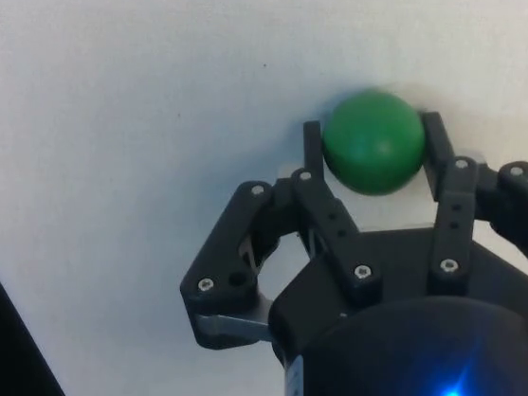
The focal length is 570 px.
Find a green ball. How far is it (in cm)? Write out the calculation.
Pixel: (373, 141)
Edge pixels: (331, 110), (415, 174)
Size in the image = sqrt((415 - 331)^2 + (174 - 110)^2) = 106 px
Real size: about 4.6 cm
Distance from the camera = focal length * real size / size in the image = 570 * 4.6 / 106 = 24.7 cm
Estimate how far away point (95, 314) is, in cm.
36.5
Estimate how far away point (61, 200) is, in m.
0.303
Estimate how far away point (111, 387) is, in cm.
42.0
